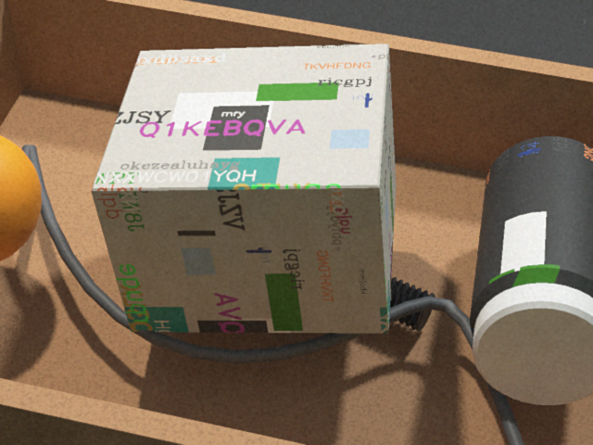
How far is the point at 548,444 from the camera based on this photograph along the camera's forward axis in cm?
50.2

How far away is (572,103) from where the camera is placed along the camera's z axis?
1.886 ft

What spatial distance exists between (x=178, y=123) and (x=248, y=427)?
13.8 cm

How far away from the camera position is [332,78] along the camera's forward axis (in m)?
0.487

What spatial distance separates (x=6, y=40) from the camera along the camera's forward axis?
61.9cm

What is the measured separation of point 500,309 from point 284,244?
0.296 ft

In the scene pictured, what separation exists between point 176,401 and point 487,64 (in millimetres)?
226

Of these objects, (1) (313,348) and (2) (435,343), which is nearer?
(1) (313,348)

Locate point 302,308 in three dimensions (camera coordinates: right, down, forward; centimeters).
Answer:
(0.3, 3.6, 48.0)

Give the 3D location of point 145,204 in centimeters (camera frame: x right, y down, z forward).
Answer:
(-5.9, -0.7, 44.9)

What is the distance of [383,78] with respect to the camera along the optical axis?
0.483 meters

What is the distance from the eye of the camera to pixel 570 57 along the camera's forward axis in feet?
2.290

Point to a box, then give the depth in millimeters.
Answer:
(253,190), 439 millimeters

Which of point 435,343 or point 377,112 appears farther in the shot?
point 435,343

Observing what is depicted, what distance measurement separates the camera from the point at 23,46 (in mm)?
633

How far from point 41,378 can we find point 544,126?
0.281 metres

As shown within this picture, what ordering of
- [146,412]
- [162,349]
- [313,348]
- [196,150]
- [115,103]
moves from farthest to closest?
[115,103], [162,349], [313,348], [196,150], [146,412]

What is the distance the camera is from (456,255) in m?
0.578
